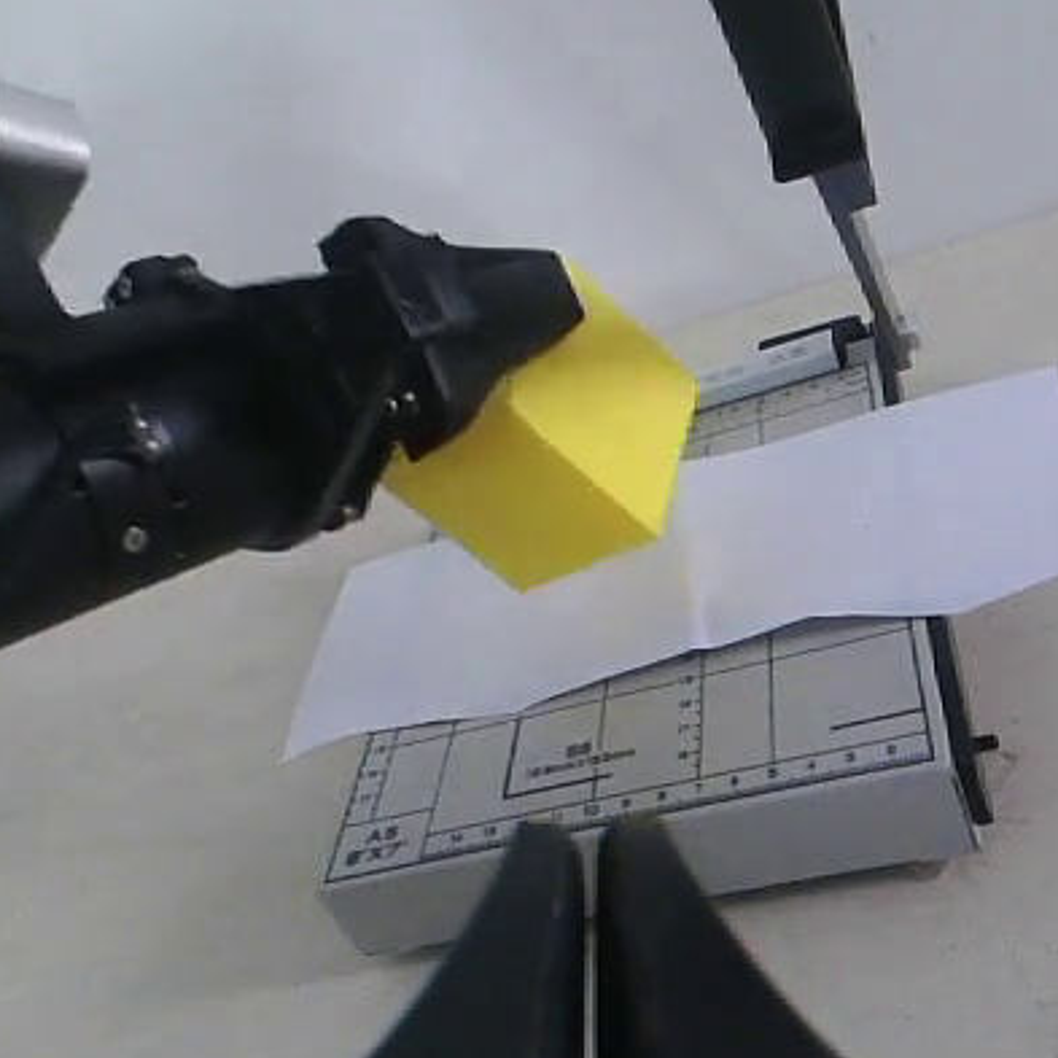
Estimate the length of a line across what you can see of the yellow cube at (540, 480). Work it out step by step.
True span: about 8.1 cm
Endpoints: (474, 553), (664, 347)
Span in pixels = sqrt((664 - 474)^2 + (553 - 347)^2) = 280 px
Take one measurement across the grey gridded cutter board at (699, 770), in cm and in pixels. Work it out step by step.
True span: about 17.3 cm
Endpoints: (341, 830), (946, 729)
Span in pixels = sqrt((946 - 341)^2 + (830 - 729)^2) = 613 px
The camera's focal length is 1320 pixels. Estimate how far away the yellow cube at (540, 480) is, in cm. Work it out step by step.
Distance from the camera = focal length * true span / span in pixels = 1320 * 8.1 / 280 = 38.2 cm
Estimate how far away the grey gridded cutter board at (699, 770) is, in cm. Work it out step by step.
Distance from the camera = focal length * true span / span in pixels = 1320 * 17.3 / 613 = 37.3 cm
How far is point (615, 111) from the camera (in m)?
0.59
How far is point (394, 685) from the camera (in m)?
0.43
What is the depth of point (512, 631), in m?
0.42
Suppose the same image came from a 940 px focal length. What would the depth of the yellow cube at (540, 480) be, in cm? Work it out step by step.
Distance from the camera = focal length * true span / span in pixels = 940 * 8.1 / 280 = 27.2 cm
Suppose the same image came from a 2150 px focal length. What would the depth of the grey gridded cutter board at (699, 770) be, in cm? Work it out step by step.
Distance from the camera = focal length * true span / span in pixels = 2150 * 17.3 / 613 = 60.7 cm
